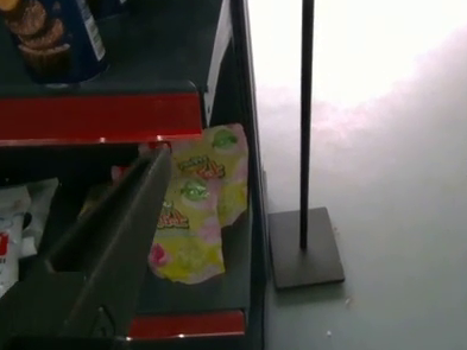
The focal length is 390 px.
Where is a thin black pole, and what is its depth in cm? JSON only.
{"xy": [307, 12], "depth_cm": 75.1}
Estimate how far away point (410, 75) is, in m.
2.069
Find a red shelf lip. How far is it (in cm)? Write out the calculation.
Position in the image: (82, 119)
Opposite edges: (54, 96), (56, 144)
Size in pixels = sqrt((56 - 54)^2 + (144 - 96)^2) = 48 px
Physical size ≈ 4.1 cm
Depth = focal length * physical size / size in pixels = 390 * 4.1 / 48 = 33.3 cm
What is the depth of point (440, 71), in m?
2.101
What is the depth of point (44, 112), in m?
0.326
